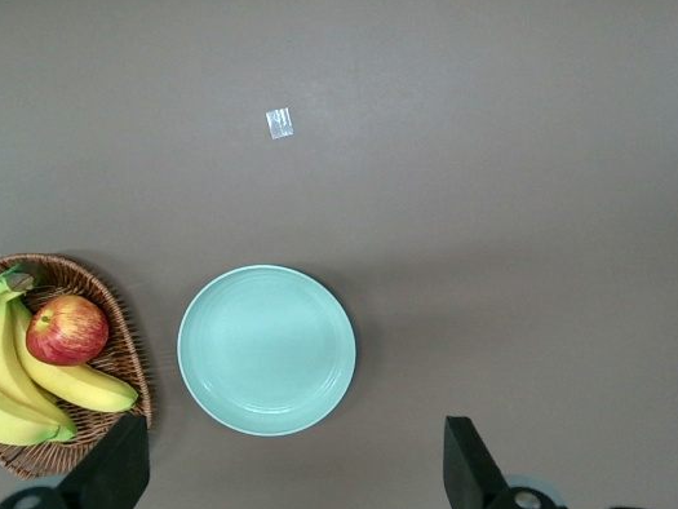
> What's the distance to the small pale scrap seen at 279,122 from the camera position? Tell me briefly.
Depth: 54.1cm.
> Does the spot at pixel 100,123 sit beyond the 30cm mark from the camera? Reply YES or NO.
YES
> what depth is the plate seen at 266,348 at
Tell me briefly.
Maybe 57.9cm.
> For the log: distance between the spot at pixel 434,439 and the small pale scrap seen at 279,122? Tell me briefly.
Best guess: 40.9cm.
> Tell me how far into the scene the spot at pixel 103,171 sits, measured from the camera. Answer in a sentence.
It's about 55.0cm away.
> Depth reading at the spot at pixel 133,195? Tell me briefly.
55.5cm or so.
> the depth at the spot at pixel 508,402? Tell me briefly.
Roughly 59.1cm.
> Say whether the spot at pixel 63,82 is located less than 30cm from the camera that shot this. Reply YES or NO.
NO
